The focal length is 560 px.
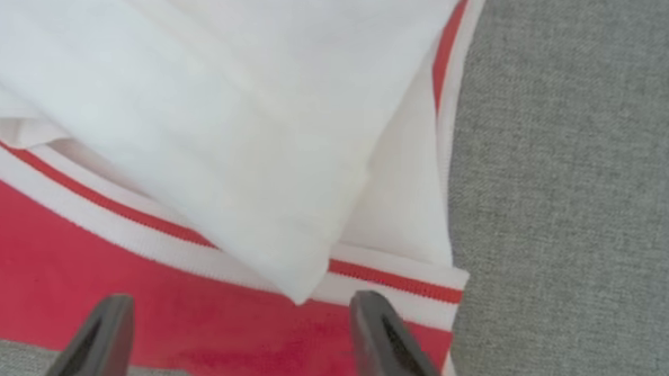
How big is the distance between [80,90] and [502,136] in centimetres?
10.9

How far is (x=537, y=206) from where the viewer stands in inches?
6.24

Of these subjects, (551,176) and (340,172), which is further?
(551,176)

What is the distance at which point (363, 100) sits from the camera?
0.466 feet

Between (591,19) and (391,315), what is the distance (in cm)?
10.7

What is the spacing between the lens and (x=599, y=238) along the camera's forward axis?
0.521 feet

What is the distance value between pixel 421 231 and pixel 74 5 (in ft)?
0.329

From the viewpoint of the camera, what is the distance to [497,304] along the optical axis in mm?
157

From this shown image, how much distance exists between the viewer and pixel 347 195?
0.442 ft

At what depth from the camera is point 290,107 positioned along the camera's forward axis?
13.6 cm

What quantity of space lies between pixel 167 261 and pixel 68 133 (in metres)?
0.040

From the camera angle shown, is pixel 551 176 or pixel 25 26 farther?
pixel 551 176

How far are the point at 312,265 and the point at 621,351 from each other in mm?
94

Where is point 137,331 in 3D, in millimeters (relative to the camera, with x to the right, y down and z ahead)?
(-54, 39, 143)

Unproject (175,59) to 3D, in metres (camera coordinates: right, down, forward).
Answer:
(-0.037, -0.030, 0.130)

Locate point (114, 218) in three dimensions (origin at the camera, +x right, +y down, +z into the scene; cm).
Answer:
(-5.7, 0.7, 13.8)

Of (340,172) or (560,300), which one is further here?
(560,300)

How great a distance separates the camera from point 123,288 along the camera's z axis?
0.473ft

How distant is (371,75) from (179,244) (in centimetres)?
6.3

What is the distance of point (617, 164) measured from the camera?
0.527 feet

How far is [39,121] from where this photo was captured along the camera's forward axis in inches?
5.20
